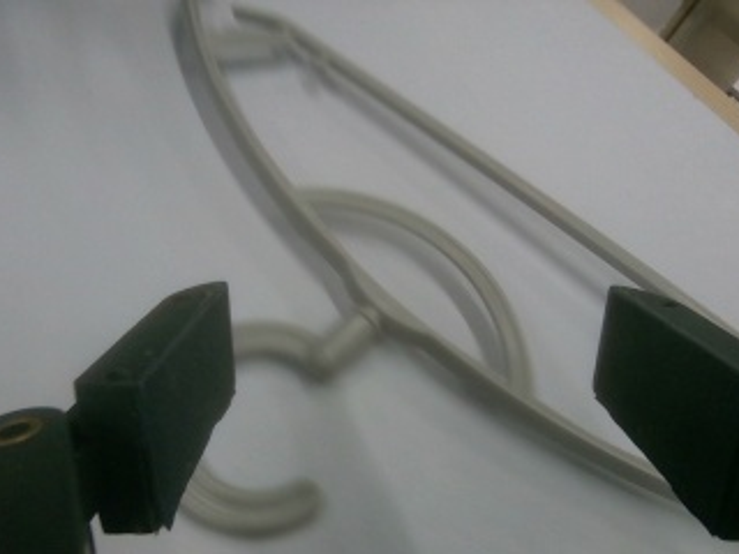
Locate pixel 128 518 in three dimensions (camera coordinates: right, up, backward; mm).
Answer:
(-32, -32, -66)

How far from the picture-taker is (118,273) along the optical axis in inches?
7.03

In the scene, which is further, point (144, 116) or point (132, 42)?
point (132, 42)

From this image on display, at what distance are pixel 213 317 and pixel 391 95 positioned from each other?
0.22 m

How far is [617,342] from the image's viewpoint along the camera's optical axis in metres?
0.09

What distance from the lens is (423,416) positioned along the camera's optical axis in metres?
0.17

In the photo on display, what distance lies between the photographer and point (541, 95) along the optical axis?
0.32m

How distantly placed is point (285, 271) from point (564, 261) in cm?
13.1

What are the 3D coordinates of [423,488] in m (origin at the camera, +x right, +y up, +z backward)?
(0.017, -0.067, -0.160)

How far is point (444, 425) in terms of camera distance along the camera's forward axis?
17.4 centimetres

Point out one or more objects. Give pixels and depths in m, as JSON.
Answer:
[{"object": "hook", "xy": [259, 508], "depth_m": 0.144}]

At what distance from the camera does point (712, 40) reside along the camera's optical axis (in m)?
1.59

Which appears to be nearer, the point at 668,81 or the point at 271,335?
the point at 271,335

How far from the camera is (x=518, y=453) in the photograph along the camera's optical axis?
174mm

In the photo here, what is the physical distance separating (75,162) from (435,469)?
18.2cm

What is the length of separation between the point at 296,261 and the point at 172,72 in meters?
0.13

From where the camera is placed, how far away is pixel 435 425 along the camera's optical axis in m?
0.17

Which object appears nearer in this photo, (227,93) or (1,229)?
(1,229)
